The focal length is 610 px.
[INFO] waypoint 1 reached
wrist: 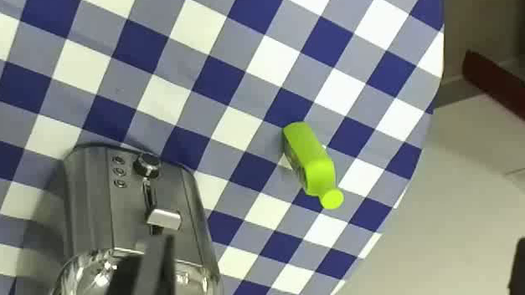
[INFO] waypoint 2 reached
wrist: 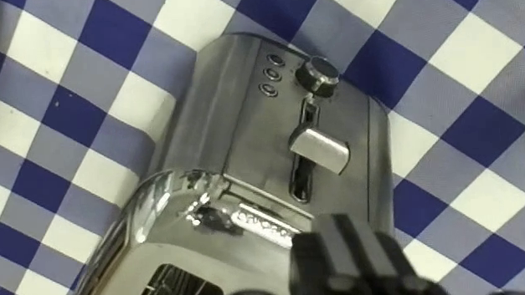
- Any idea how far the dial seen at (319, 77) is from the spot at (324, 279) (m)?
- 0.262 m
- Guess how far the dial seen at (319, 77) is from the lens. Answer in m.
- 0.382 m
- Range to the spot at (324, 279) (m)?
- 0.131 m
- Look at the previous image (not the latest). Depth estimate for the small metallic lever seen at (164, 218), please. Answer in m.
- 0.523 m
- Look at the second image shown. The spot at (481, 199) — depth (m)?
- 0.476 m
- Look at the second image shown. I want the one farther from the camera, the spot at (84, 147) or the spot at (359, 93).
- the spot at (84, 147)
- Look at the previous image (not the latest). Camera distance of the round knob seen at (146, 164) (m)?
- 0.592 m
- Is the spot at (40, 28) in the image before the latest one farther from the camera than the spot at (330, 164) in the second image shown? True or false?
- true
